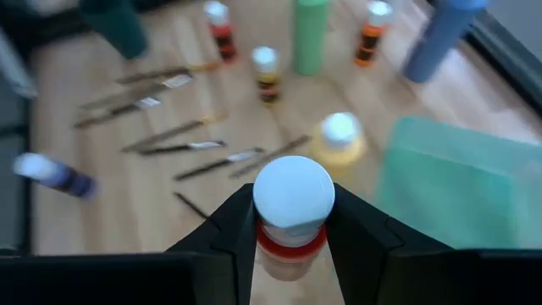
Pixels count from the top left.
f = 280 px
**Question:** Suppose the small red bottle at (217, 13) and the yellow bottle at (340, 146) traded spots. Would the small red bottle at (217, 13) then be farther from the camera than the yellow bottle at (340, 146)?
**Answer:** no

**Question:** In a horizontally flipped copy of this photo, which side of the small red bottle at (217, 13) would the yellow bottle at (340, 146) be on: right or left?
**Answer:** left

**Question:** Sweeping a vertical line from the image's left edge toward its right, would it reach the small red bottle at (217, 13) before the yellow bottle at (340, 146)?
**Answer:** yes

